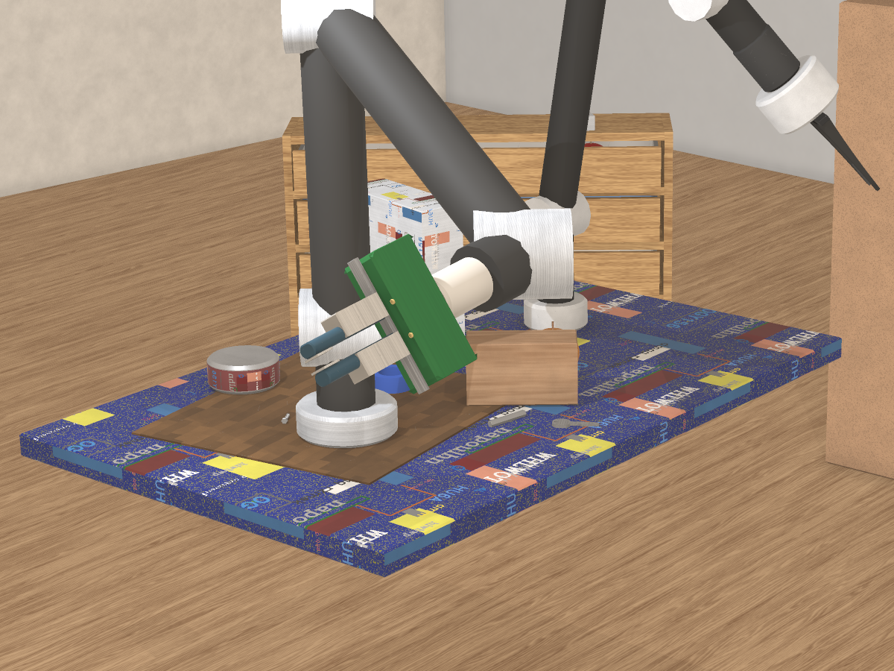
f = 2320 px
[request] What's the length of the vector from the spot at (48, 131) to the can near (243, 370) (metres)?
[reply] As the crow flies, the spot at (48, 131) to the can near (243, 370) is 3.87 m.
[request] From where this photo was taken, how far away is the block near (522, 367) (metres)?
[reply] The camera depth at the block near (522, 367) is 2.62 m.
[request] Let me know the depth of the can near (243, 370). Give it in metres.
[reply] The z-distance from the camera to the can near (243, 370) is 2.68 m.
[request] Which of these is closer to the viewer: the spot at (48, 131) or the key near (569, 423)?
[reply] Of the spot at (48, 131) and the key near (569, 423), the camera is closer to the key near (569, 423).
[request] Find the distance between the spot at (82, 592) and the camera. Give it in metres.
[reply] Along the camera's viewing axis, the spot at (82, 592) is 3.82 m out.
